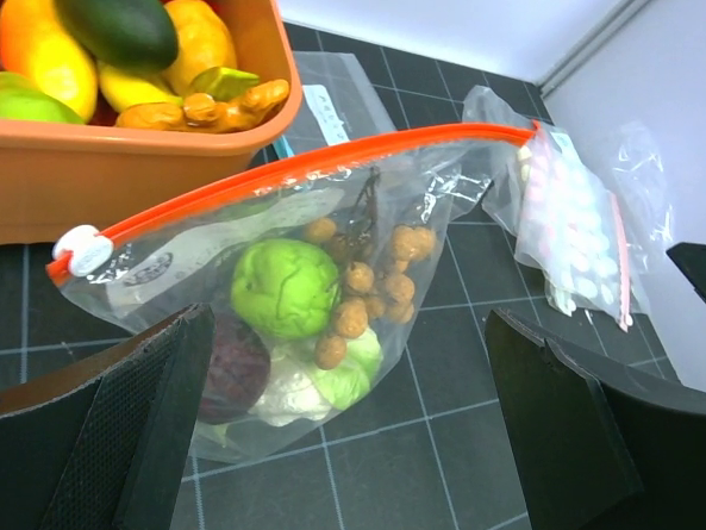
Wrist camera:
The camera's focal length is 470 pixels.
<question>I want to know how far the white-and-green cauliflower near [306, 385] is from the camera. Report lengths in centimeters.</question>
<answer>I'd estimate 31.2cm.</answer>
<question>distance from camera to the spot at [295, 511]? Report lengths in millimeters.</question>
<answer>The depth is 358mm.</answer>
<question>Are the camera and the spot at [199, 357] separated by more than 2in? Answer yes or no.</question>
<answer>yes</answer>
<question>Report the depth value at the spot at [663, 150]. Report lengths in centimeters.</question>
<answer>The camera is 71.8cm from the spot at [663, 150].</answer>
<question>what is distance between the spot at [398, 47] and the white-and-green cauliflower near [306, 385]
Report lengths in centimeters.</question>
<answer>Approximately 57.4cm.</answer>
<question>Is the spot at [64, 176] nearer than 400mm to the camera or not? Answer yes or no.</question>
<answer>yes</answer>
